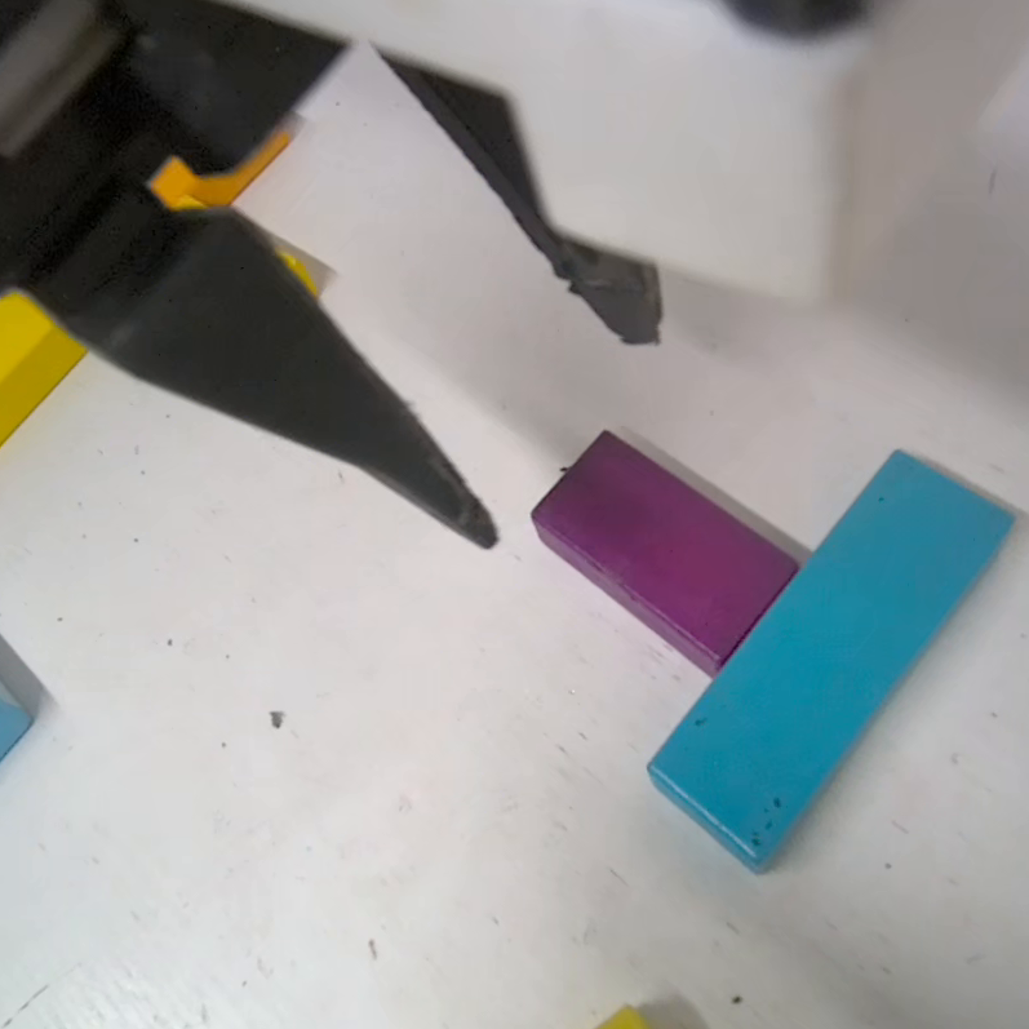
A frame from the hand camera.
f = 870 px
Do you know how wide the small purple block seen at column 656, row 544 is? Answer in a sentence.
The small purple block seen at column 656, row 544 measures 3.1 centimetres across.
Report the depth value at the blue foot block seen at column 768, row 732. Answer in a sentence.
The camera depth at the blue foot block seen at column 768, row 732 is 18.0 centimetres.
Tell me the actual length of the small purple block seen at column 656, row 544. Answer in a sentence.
Measured end to end, the small purple block seen at column 656, row 544 is approximately 5.8 centimetres.
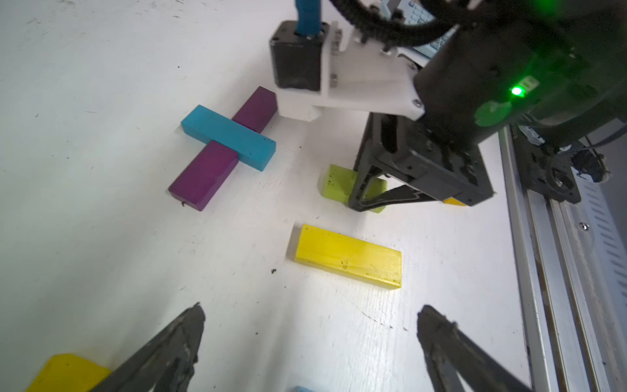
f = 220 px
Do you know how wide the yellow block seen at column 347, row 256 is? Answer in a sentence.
The yellow block seen at column 347, row 256 measures 3.0 centimetres across.
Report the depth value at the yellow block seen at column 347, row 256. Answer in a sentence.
The camera depth at the yellow block seen at column 347, row 256 is 18.4 centimetres.
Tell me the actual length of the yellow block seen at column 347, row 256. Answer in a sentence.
Measured end to end, the yellow block seen at column 347, row 256 is approximately 9.0 centimetres.
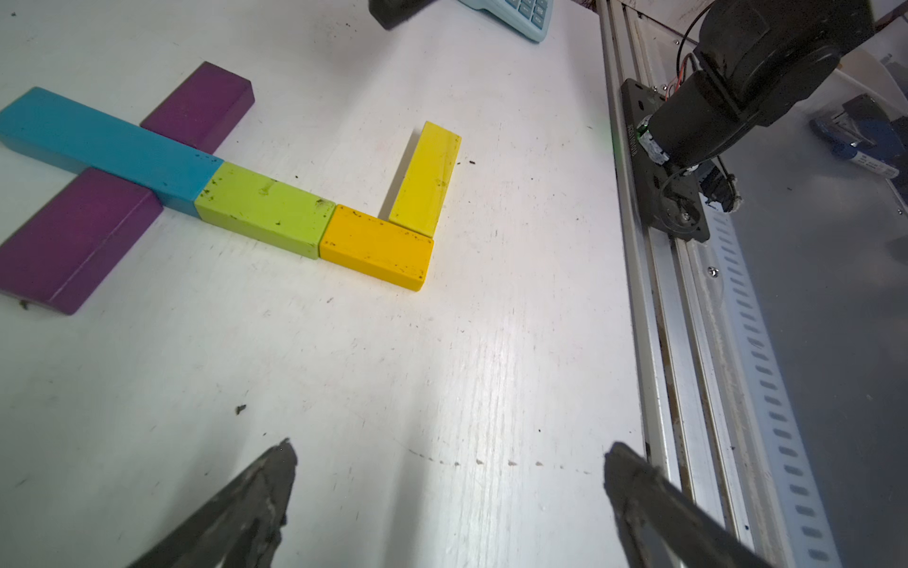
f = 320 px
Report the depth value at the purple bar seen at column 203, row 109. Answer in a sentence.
The camera depth at the purple bar seen at column 203, row 109 is 18.1 centimetres.
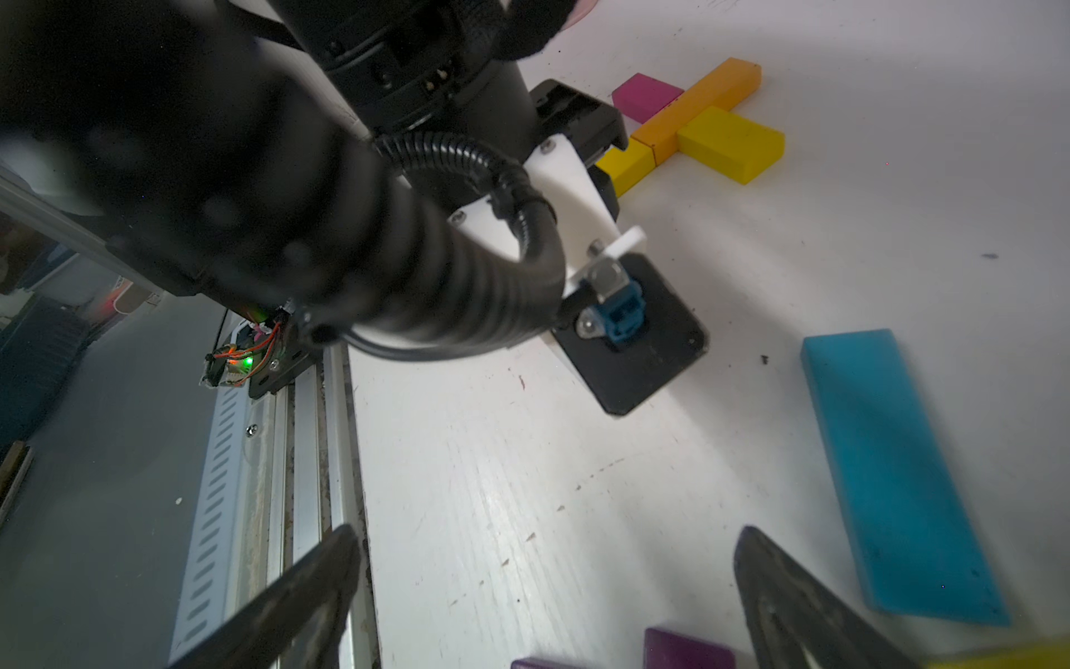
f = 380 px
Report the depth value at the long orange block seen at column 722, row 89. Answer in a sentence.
The camera depth at the long orange block seen at column 722, row 89 is 26.0 centimetres.
